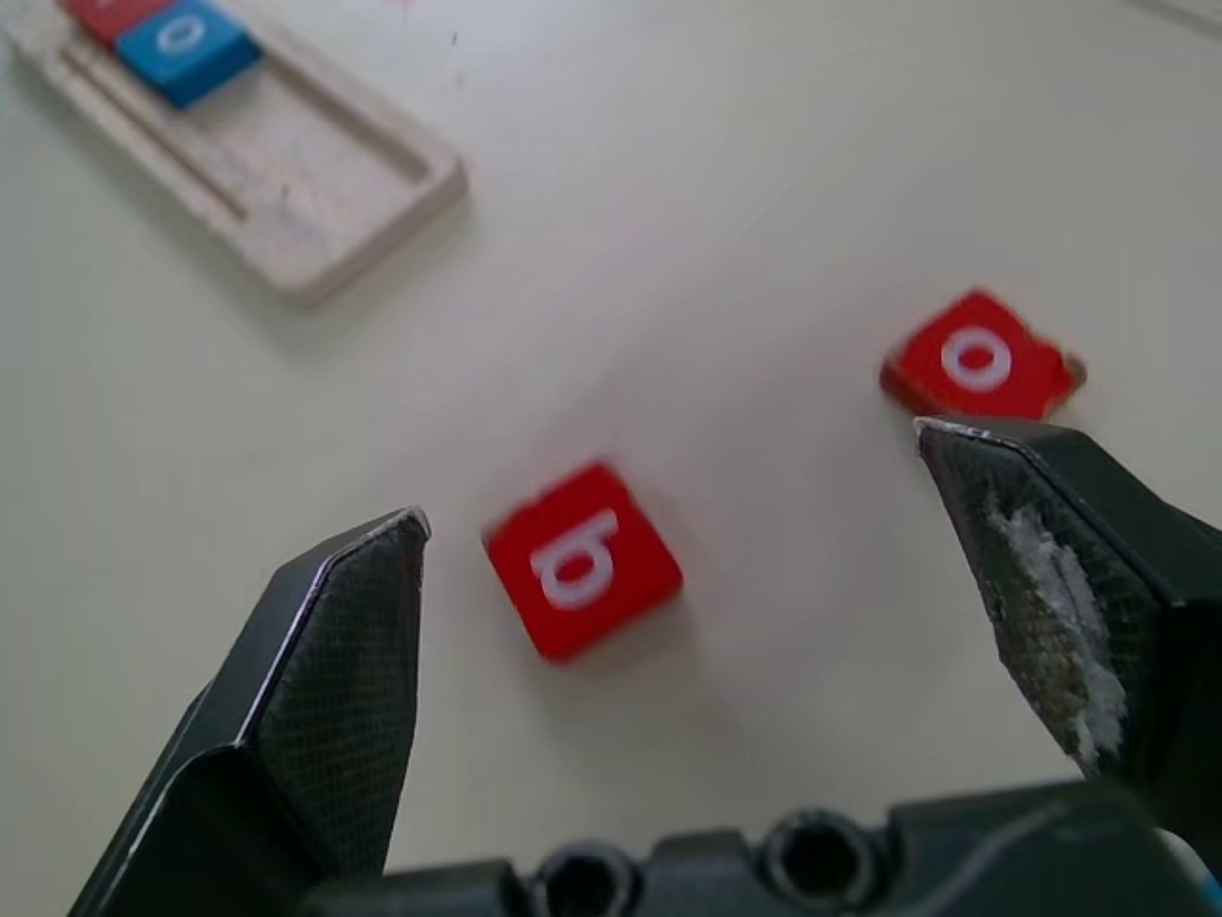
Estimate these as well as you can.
1. If the aim is to nudge the blue block at x=188, y=48 so it ends up further from the red block at x=583, y=564, should the gripper contact the blue block at x=188, y=48 on its left or right side from the camera's perspective?
Options: right | left
right
2. If this photo were flipped upside down, would the blue block at x=188, y=48 appear above the red block at x=583, y=564?
Options: no | yes
no
3. Which direction, left or right, is a sideways-moving arm going if it passes over the blue block at x=188, y=48 before the red block at x=583, y=564?
Options: right | left
right
4. If the red block at x=583, y=564 and the blue block at x=188, y=48 were towed in a line straight toward the camera, would the red block at x=583, y=564 be in front?
Options: no | yes
yes
5. If the blue block at x=188, y=48 and the red block at x=583, y=564 swapped places, would the blue block at x=188, y=48 look smaller to the camera afterward?
Options: no | yes
no
